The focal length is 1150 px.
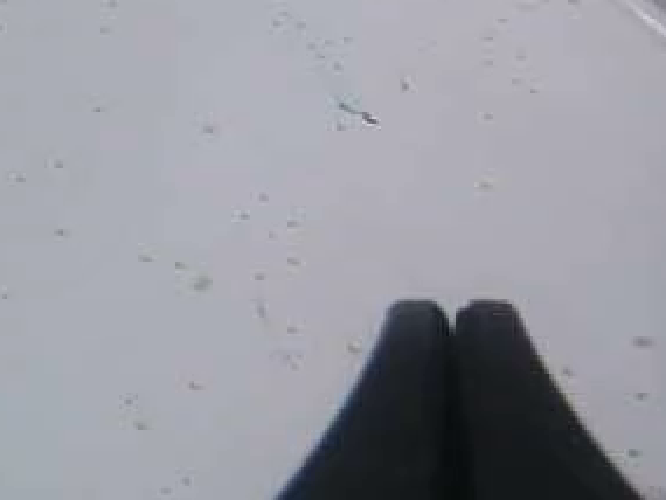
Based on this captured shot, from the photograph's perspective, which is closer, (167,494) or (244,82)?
(167,494)

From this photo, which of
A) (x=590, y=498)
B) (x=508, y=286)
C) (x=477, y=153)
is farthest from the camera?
(x=477, y=153)

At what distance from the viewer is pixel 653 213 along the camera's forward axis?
28.6cm

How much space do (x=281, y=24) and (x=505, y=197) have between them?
0.096 metres

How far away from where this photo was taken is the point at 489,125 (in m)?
0.311

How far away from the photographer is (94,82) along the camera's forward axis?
1.099 ft

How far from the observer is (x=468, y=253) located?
283mm

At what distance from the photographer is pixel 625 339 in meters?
0.263

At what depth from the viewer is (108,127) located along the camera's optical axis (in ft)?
1.058

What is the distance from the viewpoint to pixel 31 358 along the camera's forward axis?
276 mm

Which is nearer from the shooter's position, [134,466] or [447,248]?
[134,466]

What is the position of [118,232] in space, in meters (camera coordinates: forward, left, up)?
(0.298, 0.054, 0.005)

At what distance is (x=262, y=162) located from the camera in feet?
1.014

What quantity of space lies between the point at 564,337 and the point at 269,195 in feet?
0.280

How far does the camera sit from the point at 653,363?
258mm

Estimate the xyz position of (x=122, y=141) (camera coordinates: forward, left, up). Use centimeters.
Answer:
(31.9, 5.7, 3.0)

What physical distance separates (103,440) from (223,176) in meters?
0.078

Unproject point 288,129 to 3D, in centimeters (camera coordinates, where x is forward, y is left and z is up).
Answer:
(31.6, 1.2, 3.3)

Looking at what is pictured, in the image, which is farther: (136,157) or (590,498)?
(136,157)

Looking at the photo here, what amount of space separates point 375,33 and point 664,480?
15.9cm

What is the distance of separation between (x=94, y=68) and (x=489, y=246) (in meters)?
0.132

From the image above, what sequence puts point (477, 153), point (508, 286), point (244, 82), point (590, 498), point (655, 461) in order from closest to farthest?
1. point (590, 498)
2. point (655, 461)
3. point (508, 286)
4. point (477, 153)
5. point (244, 82)

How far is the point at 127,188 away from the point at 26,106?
0.047 meters
